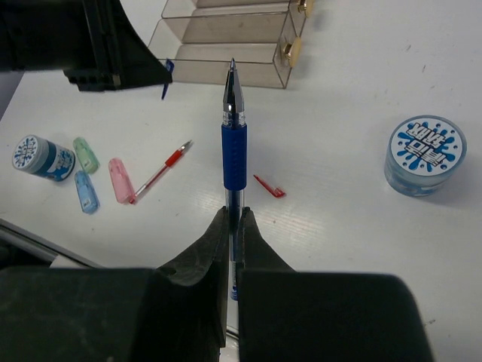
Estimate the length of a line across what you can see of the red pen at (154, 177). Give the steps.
True size ≈ 13.7 cm
Edge pixels: (130, 202), (191, 140)
Size in the image = √((191 - 130)² + (202 - 140)²) = 87 px
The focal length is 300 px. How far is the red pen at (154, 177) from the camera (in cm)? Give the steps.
Distance from the camera = focal length · true size / size in the image = 300 · 13.7 / 87 = 47.2 cm
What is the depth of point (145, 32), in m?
0.580
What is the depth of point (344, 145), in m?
0.373
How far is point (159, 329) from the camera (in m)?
0.037
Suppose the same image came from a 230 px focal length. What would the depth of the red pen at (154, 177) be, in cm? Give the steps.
Distance from the camera = focal length · true size / size in the image = 230 · 13.7 / 87 = 36.2 cm
